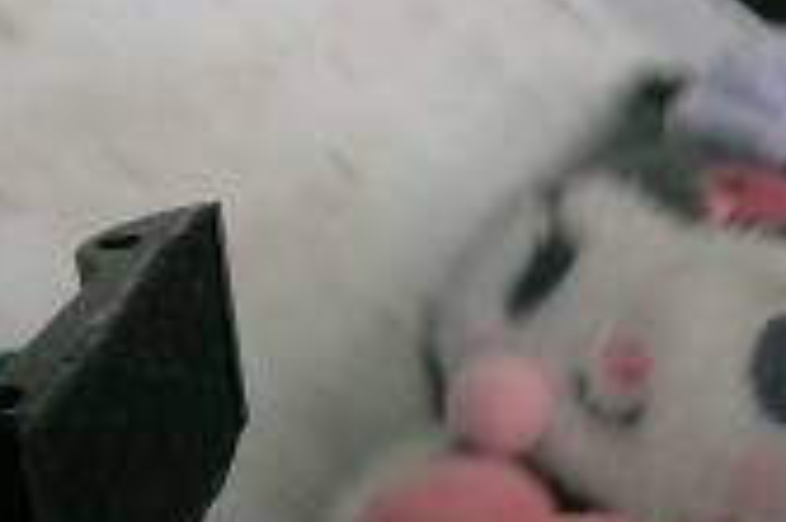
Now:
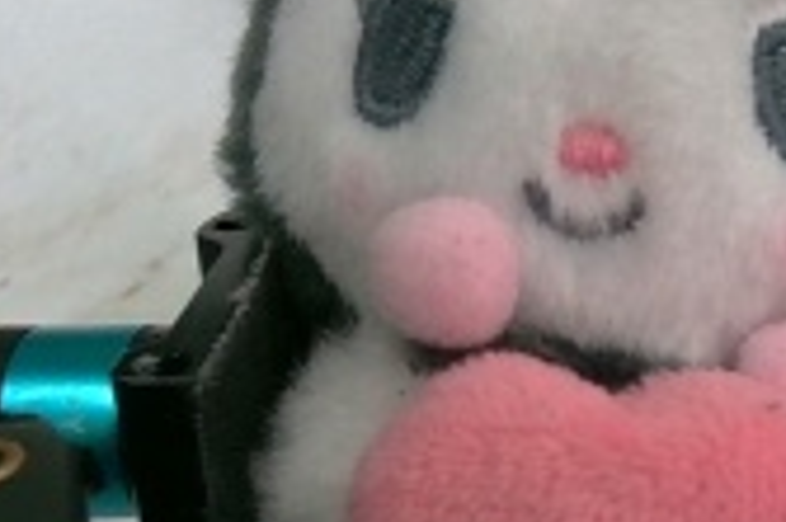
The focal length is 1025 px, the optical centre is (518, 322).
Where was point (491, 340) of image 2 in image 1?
moved
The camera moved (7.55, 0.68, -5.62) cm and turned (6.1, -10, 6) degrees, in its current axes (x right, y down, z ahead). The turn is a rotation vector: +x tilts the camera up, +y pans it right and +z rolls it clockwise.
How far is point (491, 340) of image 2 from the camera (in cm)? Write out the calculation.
In image 1: it moved, so can't triangulate
Depth ≈ 8.5 cm
